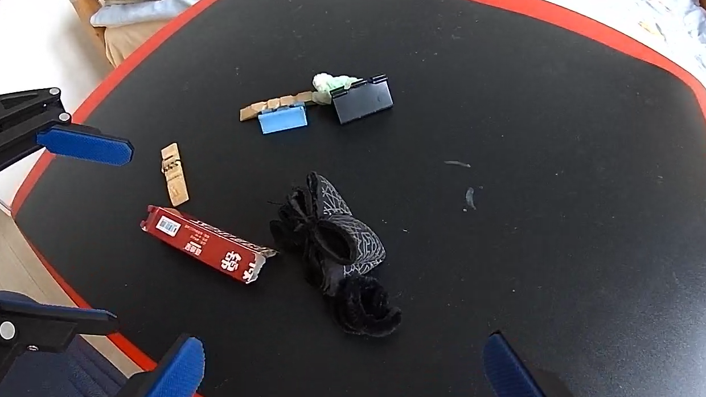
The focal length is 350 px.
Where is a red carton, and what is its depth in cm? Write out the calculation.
Location: (207, 242)
Edges: (199, 261), (213, 226)
Size in pixels = sqrt((213 - 199)^2 + (261 - 226)^2) = 38 px
Physical size ≈ 2.0 cm
Distance = focal length * physical size / size in pixels = 350 * 2.0 / 38 = 18.4 cm
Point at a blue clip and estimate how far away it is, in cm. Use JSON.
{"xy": [283, 118], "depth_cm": 22.5}
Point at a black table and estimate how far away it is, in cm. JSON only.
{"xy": [540, 98], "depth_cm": 22.2}
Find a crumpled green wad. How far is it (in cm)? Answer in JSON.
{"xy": [333, 85], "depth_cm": 22.1}
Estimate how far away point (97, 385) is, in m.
0.254
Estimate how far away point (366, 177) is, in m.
0.203
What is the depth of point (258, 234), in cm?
19.3
